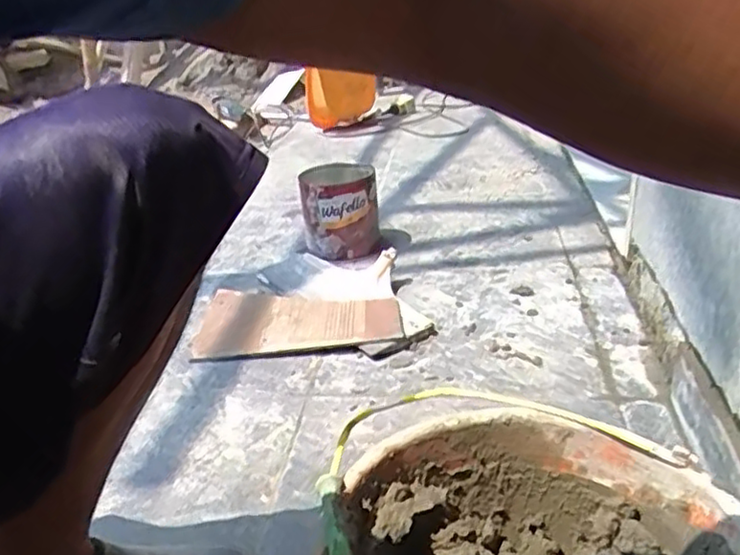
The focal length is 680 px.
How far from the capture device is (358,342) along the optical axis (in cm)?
102.4

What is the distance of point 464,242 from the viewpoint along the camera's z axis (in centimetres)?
142.2

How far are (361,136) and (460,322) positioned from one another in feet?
4.515

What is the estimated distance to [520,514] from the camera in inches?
22.16

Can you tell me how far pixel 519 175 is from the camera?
1.888 metres

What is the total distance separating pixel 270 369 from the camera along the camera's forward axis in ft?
3.305

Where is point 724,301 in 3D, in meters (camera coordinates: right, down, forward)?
(0.357, 0.025, 0.685)

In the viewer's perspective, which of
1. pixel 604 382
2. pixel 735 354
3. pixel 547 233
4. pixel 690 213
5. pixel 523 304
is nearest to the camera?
pixel 735 354

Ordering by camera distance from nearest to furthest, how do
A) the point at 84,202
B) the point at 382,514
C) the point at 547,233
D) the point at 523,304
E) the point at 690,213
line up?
the point at 84,202, the point at 382,514, the point at 690,213, the point at 523,304, the point at 547,233

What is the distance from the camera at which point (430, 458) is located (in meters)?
0.542

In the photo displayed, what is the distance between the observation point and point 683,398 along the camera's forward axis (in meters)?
0.779

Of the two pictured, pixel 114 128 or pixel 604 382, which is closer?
pixel 114 128

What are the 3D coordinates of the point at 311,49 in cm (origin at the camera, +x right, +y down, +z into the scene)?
(-2.0, -7.7, 22.9)

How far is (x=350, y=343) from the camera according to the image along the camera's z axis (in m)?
1.031

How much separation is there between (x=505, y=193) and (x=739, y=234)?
1.076 m

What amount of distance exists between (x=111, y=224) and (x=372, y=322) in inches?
27.06

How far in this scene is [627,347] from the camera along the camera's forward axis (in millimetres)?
972

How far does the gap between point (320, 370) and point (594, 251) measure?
62.3 cm

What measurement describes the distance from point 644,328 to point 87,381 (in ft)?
2.757

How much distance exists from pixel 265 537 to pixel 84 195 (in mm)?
451

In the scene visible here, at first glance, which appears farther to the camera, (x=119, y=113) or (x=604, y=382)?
(x=604, y=382)

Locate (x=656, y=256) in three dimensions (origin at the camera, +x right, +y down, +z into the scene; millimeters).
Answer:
(412, -30, 978)

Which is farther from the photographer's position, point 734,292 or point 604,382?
point 604,382
